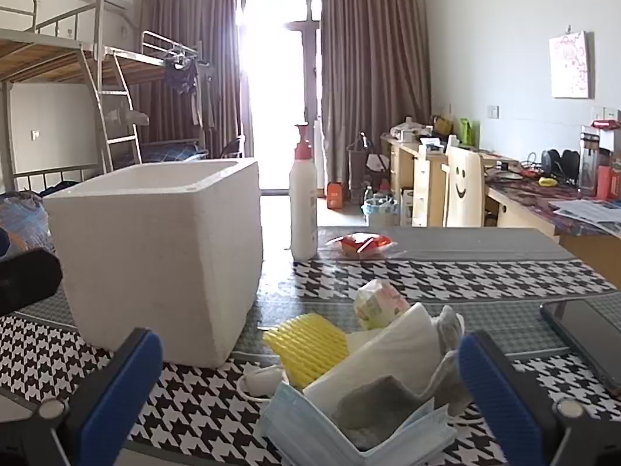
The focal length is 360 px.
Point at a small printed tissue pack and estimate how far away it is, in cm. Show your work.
Location: (379, 301)
Endpoints: (357, 318), (397, 291)
Size in the image = √((397 - 357)² + (318 - 291)²) = 48 px
Physical size ≈ 4.2 cm
Distance from the camera = focal length × physical size / size in the image = 360 × 4.2 / 48 = 31.5 cm
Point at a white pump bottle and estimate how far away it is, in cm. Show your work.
Location: (303, 205)
Endpoints: (302, 124), (304, 260)
Size in the image = √((304 - 302)² + (260 - 124)²) = 136 px
Physical size ≈ 20.0 cm
Distance from the camera = focal length × physical size / size in the image = 360 × 20.0 / 136 = 52.9 cm
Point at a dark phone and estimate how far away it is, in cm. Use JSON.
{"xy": [596, 345], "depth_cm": 26.4}
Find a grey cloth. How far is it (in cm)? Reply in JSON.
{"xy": [367, 407], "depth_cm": 21.6}
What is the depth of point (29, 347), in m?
0.30
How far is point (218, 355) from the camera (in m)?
0.29
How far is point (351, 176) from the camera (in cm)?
354.8
